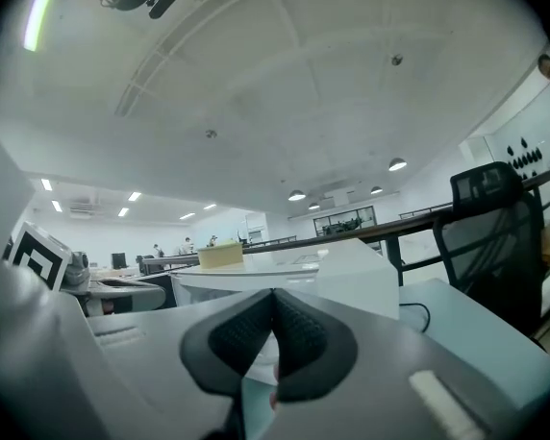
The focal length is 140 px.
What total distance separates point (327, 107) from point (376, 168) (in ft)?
10.48

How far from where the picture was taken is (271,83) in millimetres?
1982

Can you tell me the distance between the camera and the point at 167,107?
71.96 inches

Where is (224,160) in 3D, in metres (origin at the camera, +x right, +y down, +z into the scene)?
(-1.269, -1.486, 3.405)

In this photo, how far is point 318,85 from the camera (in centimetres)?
205.5

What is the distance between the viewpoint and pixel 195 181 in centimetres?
322.0

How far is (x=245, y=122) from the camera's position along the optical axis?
270.1 cm

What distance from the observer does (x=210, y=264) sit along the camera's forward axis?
326mm

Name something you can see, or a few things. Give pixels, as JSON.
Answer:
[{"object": "microwave", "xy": [353, 265]}]

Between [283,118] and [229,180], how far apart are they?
2.11m

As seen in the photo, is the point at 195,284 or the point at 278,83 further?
the point at 278,83

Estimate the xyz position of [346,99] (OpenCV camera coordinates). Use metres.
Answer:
(1.461, -2.447, 2.269)

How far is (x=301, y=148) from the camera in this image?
3624mm

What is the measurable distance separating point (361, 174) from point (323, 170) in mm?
1564

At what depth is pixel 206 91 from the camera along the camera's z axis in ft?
6.11

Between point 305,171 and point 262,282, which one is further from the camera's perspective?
point 305,171

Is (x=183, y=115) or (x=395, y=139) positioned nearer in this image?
(x=183, y=115)

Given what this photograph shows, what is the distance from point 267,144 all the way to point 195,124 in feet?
5.69
